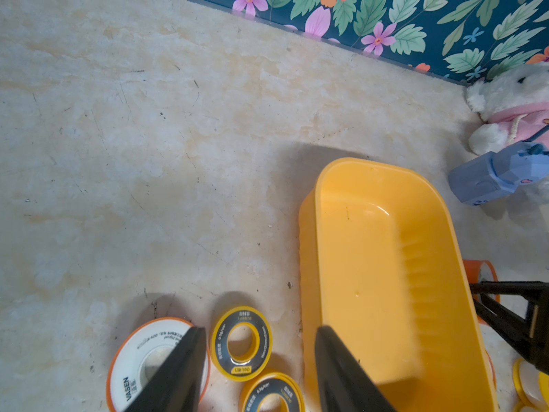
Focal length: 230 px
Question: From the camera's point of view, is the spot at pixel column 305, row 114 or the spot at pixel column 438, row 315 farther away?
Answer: the spot at pixel column 305, row 114

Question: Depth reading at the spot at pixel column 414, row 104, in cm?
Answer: 41.7 centimeters

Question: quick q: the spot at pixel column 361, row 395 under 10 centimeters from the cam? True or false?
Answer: true

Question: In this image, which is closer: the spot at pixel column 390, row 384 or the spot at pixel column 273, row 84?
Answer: the spot at pixel column 390, row 384

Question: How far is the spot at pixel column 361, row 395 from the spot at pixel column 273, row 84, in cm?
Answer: 33.6 centimeters

